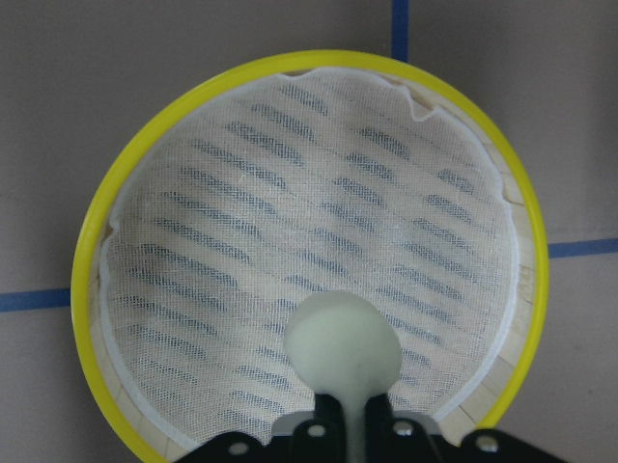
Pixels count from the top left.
What's the range from the camera to the spot at (78,443)? Measure in cm. No need to be exact.
25 centimetres

distance from the spot at (181,154) to the spot at (5,429)? Measure in cm. No need to be exact.
18 centimetres

How far does the camera sit from the spot at (35,56)? Measure in cm. No need to be exact.
21 centimetres

Out of the spot at (5,429) and the spot at (181,154), which one is the farther away?
the spot at (5,429)

The spot at (420,87) is how far from the spot at (35,56)? Measure in cm. No need to be exact.
18 centimetres

Depth to the spot at (150,101), please. Measure in cm. No need to be exact.
23 centimetres

Estimate the distance that separates the spot at (150,101) and the spot at (78,443). Measure in cm. No need to be exact.
19 centimetres

